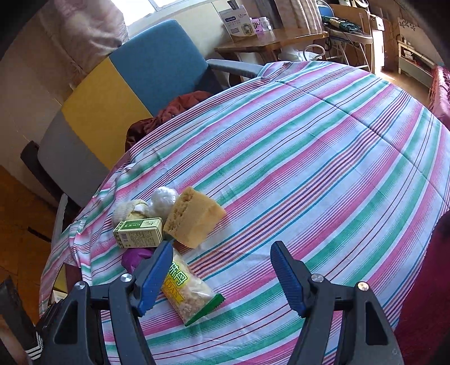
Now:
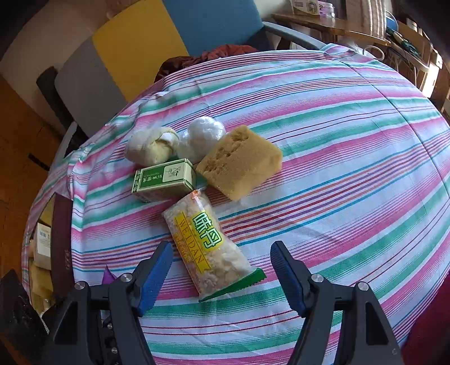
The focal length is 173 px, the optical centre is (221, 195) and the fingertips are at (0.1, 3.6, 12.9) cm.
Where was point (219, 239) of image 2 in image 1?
[185, 278]
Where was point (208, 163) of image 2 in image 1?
[170, 223]
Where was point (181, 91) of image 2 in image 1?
[144, 161]
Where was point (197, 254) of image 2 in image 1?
[174, 291]
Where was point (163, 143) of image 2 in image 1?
[137, 213]
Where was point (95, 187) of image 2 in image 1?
[96, 255]
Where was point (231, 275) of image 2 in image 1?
[199, 301]
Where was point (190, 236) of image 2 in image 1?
[167, 279]
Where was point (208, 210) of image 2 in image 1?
[177, 259]
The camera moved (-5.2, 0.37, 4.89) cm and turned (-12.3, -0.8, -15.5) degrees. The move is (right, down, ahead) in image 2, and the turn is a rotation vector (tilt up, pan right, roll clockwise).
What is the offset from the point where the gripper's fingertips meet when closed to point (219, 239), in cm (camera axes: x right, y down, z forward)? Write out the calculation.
In image 1: (185, 278)
Lens distortion: too large to triangulate
Depth by eye ≈ 13.5 cm
Right of the camera = (x − centre x) × depth / focal length = (219 − 221) × 13.5 / 173 = -0.2 cm
Down from the camera = (y − centre y) × depth / focal length = (239 − 195) × 13.5 / 173 = 3.4 cm
From the fingertips = (right, down, depth) − fingertips = (-0.2, 3.4, 13.5) − (0.1, 3.6, 12.9) = (-0.3, -0.2, 0.6) cm
Between the fingers? maybe
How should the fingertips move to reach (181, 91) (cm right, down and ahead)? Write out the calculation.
In image 1: (144, 161)
Lens distortion: significant, but it mostly cancels in the depth
Corrected for the turn = (144, 161) rotated by (12.3, 0.8, 15.5) degrees = (159, 100)
Shift in x = 159 − 181 = -22 px
Pixels from centre = 159 − 221 = -62 px
Depth = (focal length × move right − pixels from centre × move ahead) / shift = (173 × (-5.2) − (-62) × 4.89) / (-22) = (-899.6 − (-303.18)) / (-22) = -596.42 / (-22) = 27.1 cm
Right of the camera ≈ -7.3 cm
Down from the camera ≈ -19.2 cm
From the fingertips = (right, down, depth) − fingertips = (-7.3, -19.2, 27.1) − (0.1, 3.6, 12.9) = (-7.4, -22.8, 14.2) cm
Between the fingers? no
